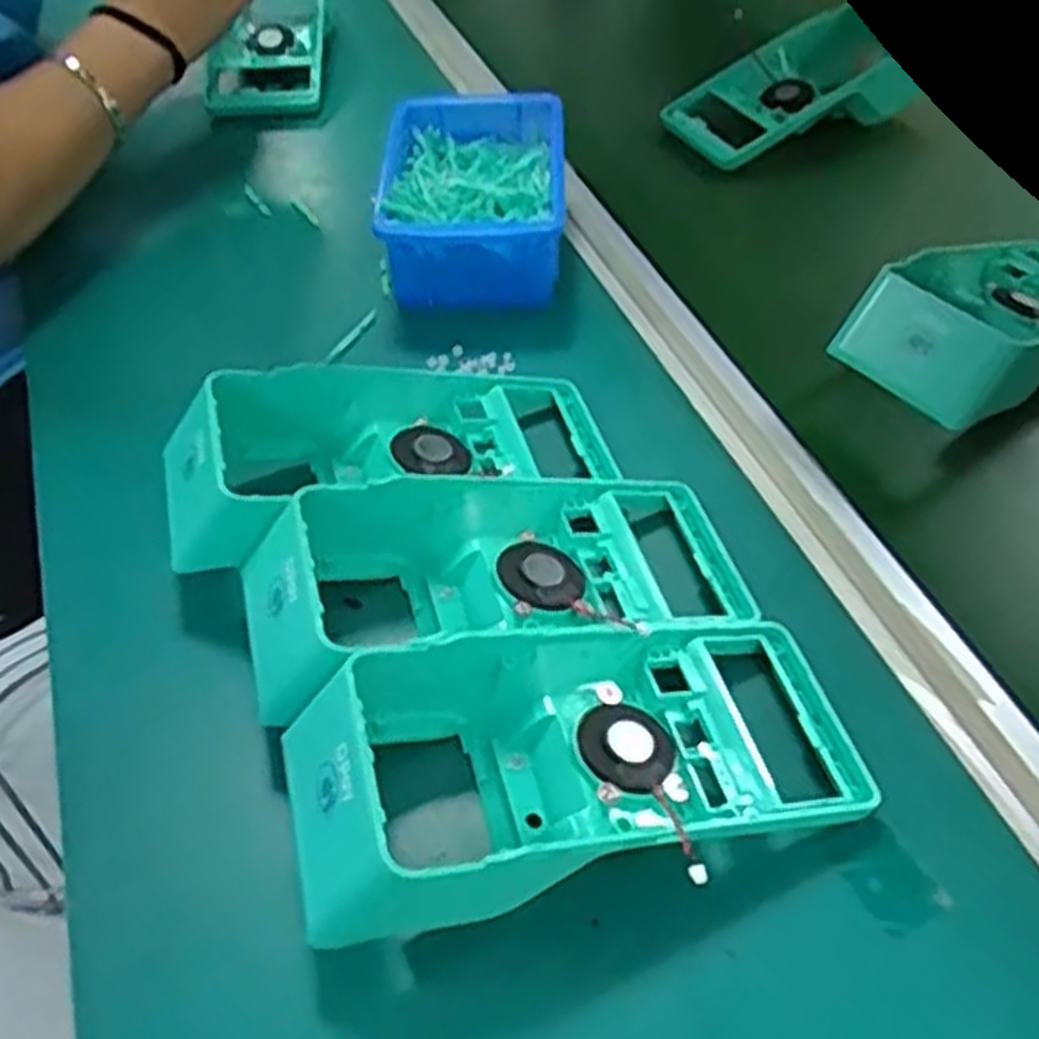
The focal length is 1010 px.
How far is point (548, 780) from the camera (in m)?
0.307
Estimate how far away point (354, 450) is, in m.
0.409
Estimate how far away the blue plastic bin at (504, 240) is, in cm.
56.9
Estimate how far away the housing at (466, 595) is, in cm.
38.4
